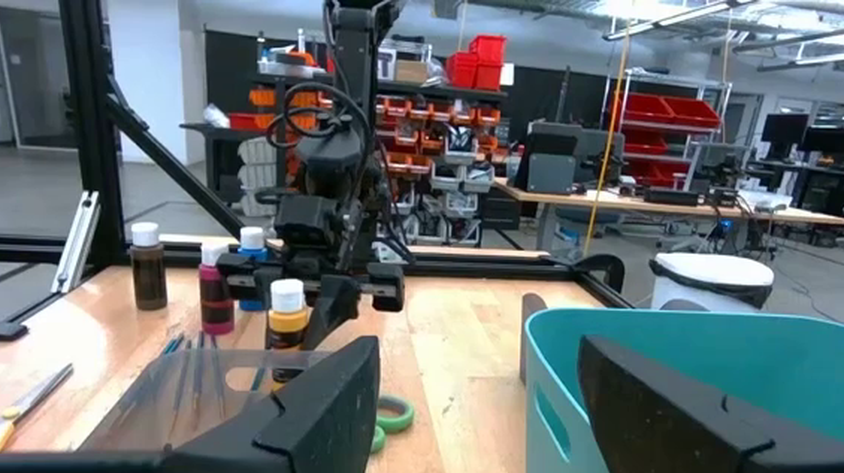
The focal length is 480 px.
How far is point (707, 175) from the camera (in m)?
3.272
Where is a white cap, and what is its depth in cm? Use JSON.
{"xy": [284, 288], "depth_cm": 41.9}
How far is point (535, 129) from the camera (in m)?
2.371
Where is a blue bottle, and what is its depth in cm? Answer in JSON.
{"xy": [251, 233], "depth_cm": 56.5}
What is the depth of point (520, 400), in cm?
44.8
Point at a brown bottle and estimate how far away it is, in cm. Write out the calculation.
Pixel: (145, 230)
Edges: (145, 222), (151, 308)
Apparent size = √((151 - 145)² + (308 - 222)²) = 86 px
True size ≈ 10.1 cm
Distance from the camera = focal length · true size / apparent size = 480 · 10.1 / 86 = 56.4 cm
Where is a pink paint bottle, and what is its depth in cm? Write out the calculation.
Pixel: (214, 290)
Edges: (213, 243), (219, 334)
Apparent size = √((219 - 213)² + (334 - 243)²) = 91 px
True size ≈ 9.9 cm
Distance from the camera = focal length · true size / apparent size = 480 · 9.9 / 91 = 52.2 cm
